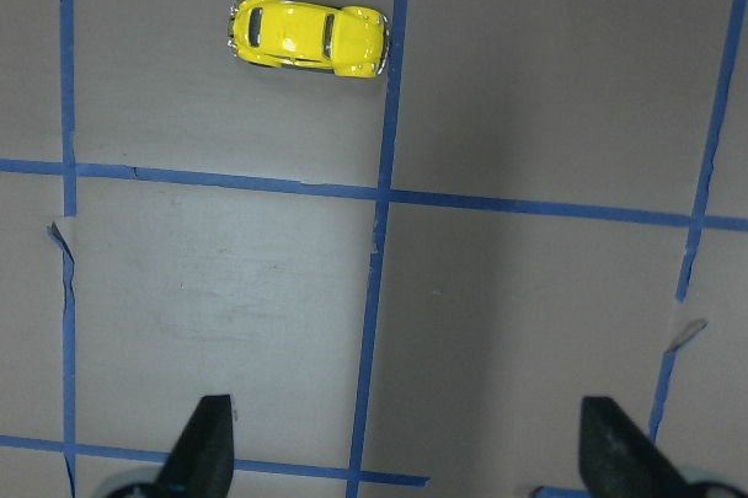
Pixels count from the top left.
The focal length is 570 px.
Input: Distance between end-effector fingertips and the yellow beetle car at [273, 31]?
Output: Around 29.9 centimetres to the yellow beetle car at [273, 31].
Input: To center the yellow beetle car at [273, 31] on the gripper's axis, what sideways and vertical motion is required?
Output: The in-plane displacement from the gripper axis to the yellow beetle car at [273, 31] amounts to 7.0 centimetres to the left and 15.2 centimetres up.
